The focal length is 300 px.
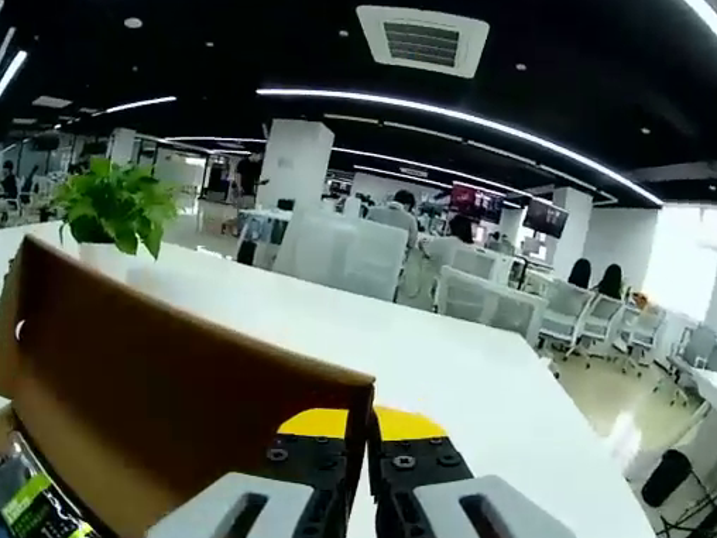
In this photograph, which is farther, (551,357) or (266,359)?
(551,357)

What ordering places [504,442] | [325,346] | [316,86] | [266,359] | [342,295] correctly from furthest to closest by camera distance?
[316,86]
[342,295]
[325,346]
[504,442]
[266,359]

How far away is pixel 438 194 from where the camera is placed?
439.2 cm

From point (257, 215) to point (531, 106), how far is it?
11.989 feet

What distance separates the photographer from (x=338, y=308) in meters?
0.839

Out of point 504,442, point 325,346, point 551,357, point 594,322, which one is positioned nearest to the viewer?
point 504,442

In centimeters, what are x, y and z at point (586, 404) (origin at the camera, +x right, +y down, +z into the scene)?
(201.5, 118.4, 183.1)

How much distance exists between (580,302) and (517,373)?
7.181 ft

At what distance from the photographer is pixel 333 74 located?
9.601 feet

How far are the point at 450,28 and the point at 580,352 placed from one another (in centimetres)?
381.7

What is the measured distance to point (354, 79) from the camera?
118.85 inches

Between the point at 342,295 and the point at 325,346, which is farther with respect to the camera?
the point at 342,295

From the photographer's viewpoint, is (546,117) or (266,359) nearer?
(266,359)

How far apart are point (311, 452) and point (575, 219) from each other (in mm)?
5899

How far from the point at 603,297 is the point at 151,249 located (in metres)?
3.420

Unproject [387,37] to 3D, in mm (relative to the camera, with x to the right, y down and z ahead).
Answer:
(247, -1868, 1853)

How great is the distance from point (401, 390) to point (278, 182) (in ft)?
15.292

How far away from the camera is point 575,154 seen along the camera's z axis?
3.168 metres

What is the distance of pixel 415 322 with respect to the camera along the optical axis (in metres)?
0.855

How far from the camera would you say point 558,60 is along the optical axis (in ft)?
5.102

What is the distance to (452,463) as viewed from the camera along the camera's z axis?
0.068 metres

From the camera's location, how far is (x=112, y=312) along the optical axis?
139 mm

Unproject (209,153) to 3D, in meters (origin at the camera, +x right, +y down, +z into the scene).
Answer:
(-2.518, -1.977, 4.320)
